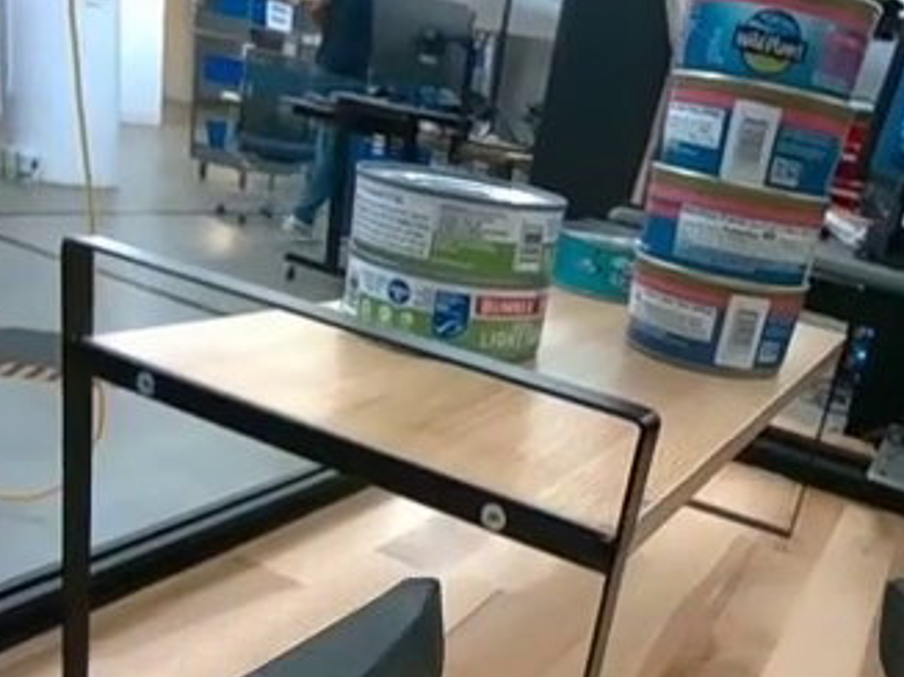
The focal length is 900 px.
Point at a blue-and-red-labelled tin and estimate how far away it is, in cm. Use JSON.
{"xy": [709, 324], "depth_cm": 39.7}
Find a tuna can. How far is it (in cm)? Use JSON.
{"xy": [778, 23], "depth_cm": 35.9}
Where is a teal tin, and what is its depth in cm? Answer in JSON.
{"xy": [592, 255], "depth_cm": 53.1}
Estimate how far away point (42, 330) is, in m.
3.205
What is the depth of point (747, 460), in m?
0.762
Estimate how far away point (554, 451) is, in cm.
28.3
